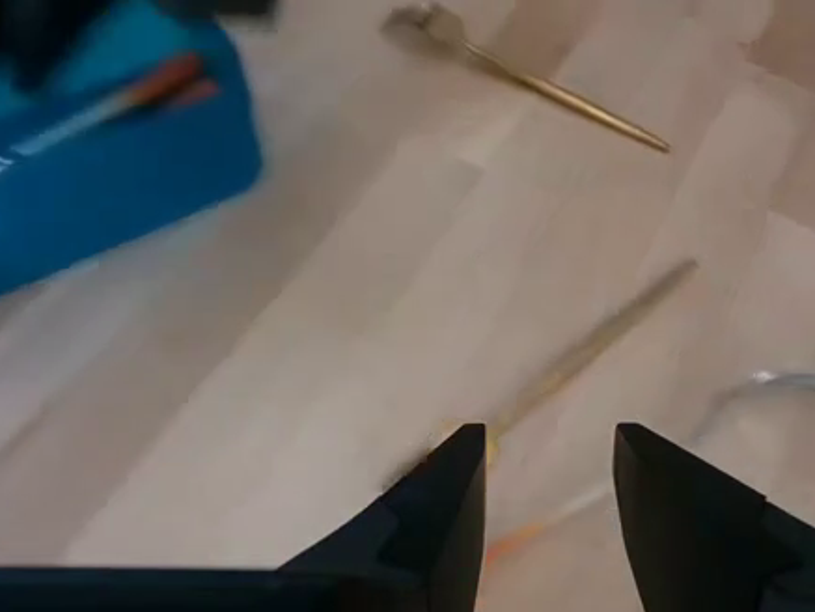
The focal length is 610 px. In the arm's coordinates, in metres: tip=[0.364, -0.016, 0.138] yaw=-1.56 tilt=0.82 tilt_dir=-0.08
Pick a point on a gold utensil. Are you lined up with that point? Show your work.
Gold utensil: pixel (452, 36)
Spot straight below the gripper: (486, 553)
Error right in the picture ~ -0.021 m
Error up in the picture ~ 0.287 m
Picture right, in the arm's axes = (cos(yaw), sin(yaw)) = (cos(-1.56), sin(-1.56)) = (0.011, -1.000)
Picture up, in the arm's axes = (-sin(yaw), cos(yaw)) = (1.000, 0.011)
Move = error right * picture right + error up * picture up = -0.021 * (0.011, -1.000) + 0.287 * (1.000, 0.011) = (0.287, 0.024) m
New position = tip + move = (0.364, -0.016) + (0.287, 0.024) = (0.651, 0.008) m
Distance to move = sqrt(0.287**2 + 0.024**2) = 0.288 m
Lined up (within 0.02 m)? 0.288 >= 0.02, so no
